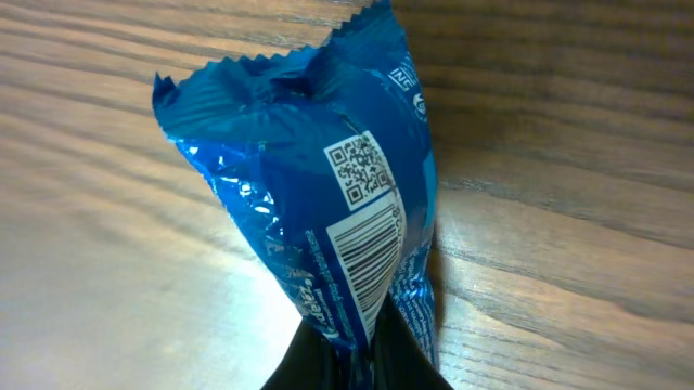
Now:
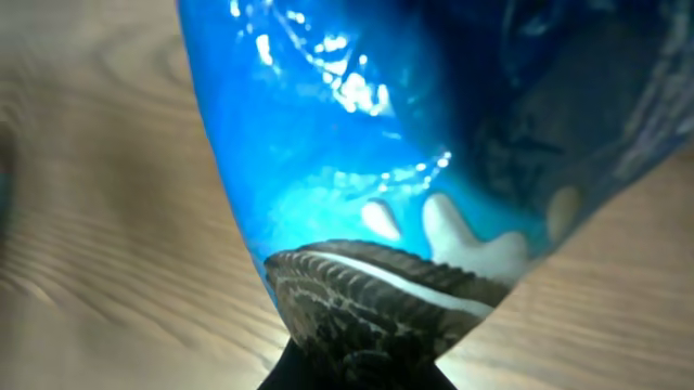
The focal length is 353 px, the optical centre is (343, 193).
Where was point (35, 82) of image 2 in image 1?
out of view
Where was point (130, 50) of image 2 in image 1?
out of view
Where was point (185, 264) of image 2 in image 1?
out of view
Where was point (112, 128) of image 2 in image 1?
out of view
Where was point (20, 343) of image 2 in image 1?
out of view
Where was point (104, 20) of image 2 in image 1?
out of view
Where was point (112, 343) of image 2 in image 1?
out of view
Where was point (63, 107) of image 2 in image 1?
out of view
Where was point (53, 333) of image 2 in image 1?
out of view
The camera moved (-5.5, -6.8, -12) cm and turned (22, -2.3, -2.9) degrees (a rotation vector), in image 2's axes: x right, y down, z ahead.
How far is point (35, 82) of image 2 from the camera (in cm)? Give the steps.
Match in image 1: out of view, so can't triangulate
Depth by eye ~ 37.7 cm
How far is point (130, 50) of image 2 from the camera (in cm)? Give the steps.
Match in image 1: out of view, so can't triangulate
Depth by eye ~ 33.6 cm
